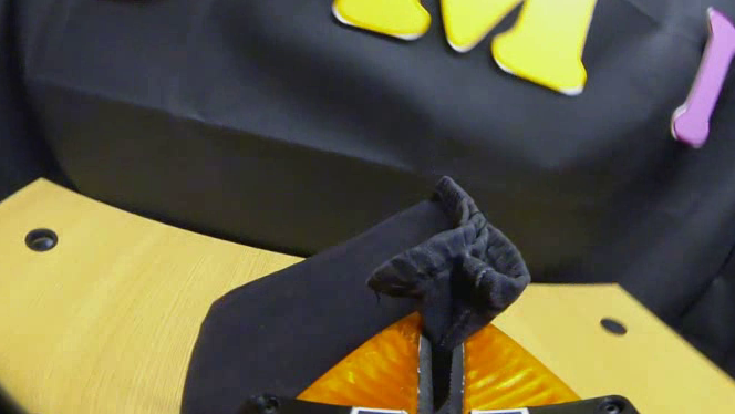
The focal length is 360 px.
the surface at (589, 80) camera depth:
38.3 cm
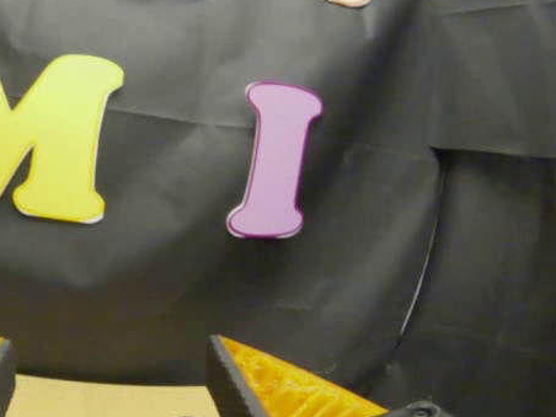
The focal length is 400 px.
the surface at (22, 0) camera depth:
50.5 cm
